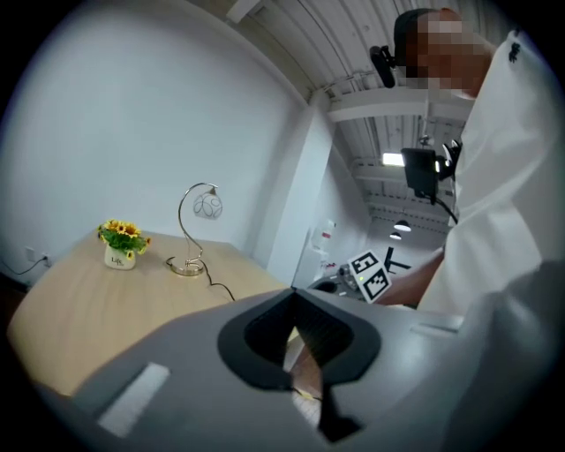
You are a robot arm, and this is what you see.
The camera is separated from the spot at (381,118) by 139 centimeters.
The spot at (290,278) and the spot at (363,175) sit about 278 centimeters from each other.
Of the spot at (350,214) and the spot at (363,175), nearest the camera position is the spot at (363,175).
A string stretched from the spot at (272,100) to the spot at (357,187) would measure 303 centimeters.
